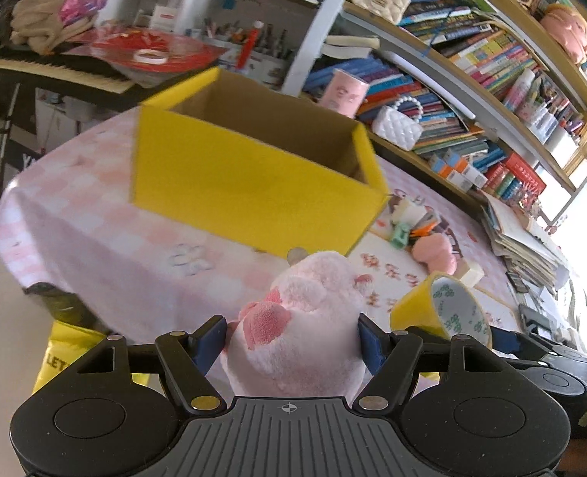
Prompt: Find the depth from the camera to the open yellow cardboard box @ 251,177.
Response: 24.4 cm.

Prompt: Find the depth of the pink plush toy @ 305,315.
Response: 11.7 cm.

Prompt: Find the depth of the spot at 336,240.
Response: 28.8 cm.

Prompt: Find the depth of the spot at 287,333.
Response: 10.9 cm.

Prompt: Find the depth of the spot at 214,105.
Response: 41.2 cm.

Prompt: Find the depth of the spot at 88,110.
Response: 81.3 cm.

